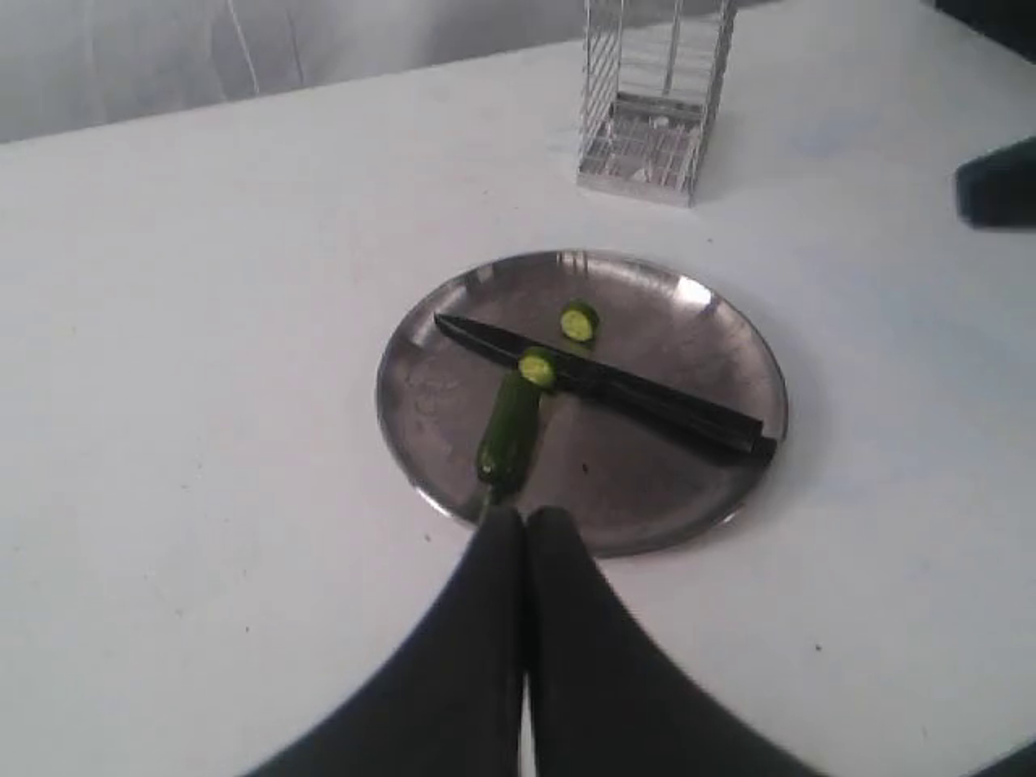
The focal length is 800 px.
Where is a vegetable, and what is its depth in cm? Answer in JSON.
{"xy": [510, 434], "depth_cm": 46.4}
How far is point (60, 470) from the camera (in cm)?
47.2
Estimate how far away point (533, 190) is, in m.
0.679
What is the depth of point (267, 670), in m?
0.390
